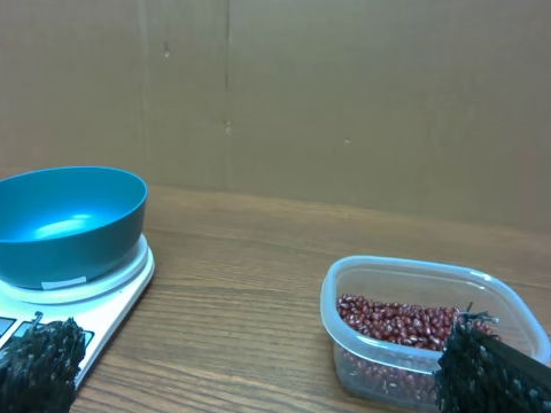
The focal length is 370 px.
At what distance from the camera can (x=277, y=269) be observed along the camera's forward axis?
0.449 m

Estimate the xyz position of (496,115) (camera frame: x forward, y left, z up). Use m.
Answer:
(0.541, -0.318, 0.132)

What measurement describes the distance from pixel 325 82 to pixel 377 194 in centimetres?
19.8

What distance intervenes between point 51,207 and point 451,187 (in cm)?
56.1

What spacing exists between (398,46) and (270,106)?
20.4 centimetres

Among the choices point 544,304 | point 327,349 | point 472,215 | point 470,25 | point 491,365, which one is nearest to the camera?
point 491,365

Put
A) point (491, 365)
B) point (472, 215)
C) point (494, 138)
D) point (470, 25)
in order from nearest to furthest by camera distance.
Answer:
point (491, 365)
point (470, 25)
point (494, 138)
point (472, 215)

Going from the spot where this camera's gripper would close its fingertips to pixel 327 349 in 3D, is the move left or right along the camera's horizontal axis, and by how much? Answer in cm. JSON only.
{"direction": "right", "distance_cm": 5.0}

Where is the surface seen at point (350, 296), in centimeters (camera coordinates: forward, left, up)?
(34.1, -6.8, -8.2)

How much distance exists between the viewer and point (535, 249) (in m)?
0.531

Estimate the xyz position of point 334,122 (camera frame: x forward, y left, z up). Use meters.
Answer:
(0.581, -0.091, 0.131)

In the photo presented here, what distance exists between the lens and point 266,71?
56.9 cm

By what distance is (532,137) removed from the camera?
0.544 meters

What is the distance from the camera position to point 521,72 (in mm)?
515

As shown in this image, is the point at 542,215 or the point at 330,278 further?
the point at 542,215

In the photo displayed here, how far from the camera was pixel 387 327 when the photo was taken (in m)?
0.307

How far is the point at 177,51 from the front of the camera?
57.7 centimetres

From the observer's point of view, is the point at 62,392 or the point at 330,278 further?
the point at 330,278

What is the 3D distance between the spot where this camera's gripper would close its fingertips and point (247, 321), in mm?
283

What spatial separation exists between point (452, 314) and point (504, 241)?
0.290m

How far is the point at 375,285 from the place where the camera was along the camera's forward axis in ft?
1.129

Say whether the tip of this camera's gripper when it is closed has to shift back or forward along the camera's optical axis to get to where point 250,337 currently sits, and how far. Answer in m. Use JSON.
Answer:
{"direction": "forward", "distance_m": 0.251}

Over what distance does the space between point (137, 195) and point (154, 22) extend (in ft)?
1.056

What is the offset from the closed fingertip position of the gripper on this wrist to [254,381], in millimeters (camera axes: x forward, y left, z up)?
(208, 15, -108)

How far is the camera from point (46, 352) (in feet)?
0.258

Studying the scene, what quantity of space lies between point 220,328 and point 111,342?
3.84 inches

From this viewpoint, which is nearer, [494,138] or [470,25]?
[470,25]
